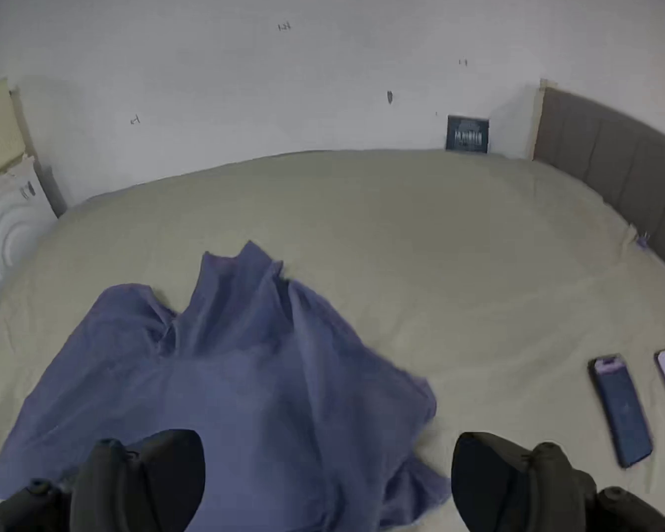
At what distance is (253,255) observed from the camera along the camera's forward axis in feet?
1.384

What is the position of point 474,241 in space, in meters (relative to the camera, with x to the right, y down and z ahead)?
(0.243, -0.047, 0.446)

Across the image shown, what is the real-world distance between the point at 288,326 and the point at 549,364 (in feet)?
1.064

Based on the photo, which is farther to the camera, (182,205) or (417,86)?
(417,86)

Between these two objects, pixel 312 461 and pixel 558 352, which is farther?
pixel 558 352

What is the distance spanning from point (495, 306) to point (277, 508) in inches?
13.59

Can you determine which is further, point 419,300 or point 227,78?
point 227,78

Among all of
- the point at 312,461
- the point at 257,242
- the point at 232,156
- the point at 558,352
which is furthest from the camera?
the point at 232,156

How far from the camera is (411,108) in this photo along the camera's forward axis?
0.914 m

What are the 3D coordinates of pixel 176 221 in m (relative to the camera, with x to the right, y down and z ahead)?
(-0.367, -0.116, 0.604)

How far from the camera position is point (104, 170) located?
97.6 centimetres

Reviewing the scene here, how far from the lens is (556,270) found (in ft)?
1.240

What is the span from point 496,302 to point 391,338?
16.2cm

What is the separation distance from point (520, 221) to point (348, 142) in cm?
69.5

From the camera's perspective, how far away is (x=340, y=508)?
0.538ft

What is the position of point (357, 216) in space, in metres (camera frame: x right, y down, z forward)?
(0.048, -0.096, 0.534)

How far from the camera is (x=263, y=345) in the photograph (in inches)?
11.80

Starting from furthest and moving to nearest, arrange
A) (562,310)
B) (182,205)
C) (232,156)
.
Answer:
1. (232,156)
2. (182,205)
3. (562,310)

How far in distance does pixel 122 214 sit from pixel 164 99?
48.5 cm

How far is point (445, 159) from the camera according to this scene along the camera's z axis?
33.55 inches

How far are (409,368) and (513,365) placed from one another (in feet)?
0.421

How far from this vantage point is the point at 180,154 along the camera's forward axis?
3.233 ft

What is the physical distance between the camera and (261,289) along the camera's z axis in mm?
358
